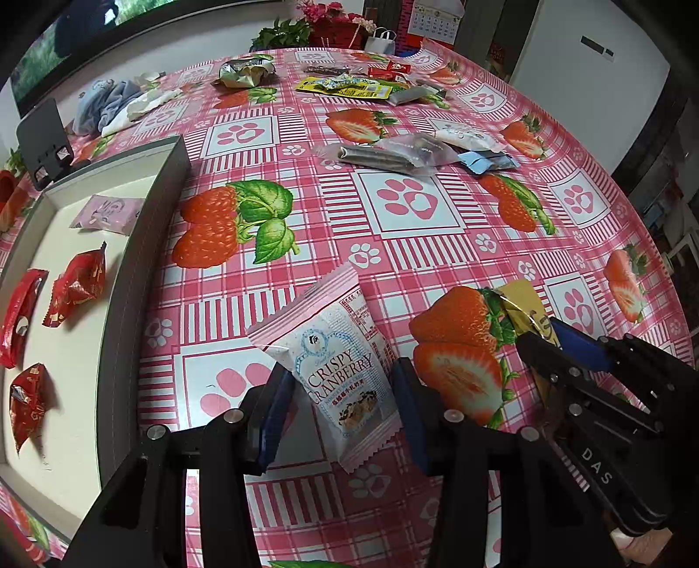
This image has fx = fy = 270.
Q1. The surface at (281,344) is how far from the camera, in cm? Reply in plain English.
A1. The camera depth at the surface at (281,344) is 9.8 cm.

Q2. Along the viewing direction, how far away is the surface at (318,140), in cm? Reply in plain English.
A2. The camera is separated from the surface at (318,140) by 21.5 cm.

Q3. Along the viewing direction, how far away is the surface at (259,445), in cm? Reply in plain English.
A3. From where the picture was taken, the surface at (259,445) is about 6.7 cm away.

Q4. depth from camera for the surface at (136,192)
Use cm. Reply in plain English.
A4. From the viewpoint of this photo, the surface at (136,192) is 17.0 cm away.

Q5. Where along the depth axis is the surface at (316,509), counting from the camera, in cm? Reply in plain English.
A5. In camera coordinates, the surface at (316,509) has a depth of 9.5 cm.

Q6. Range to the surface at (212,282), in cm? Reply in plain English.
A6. The distance from the camera to the surface at (212,282) comes out to 14.2 cm.

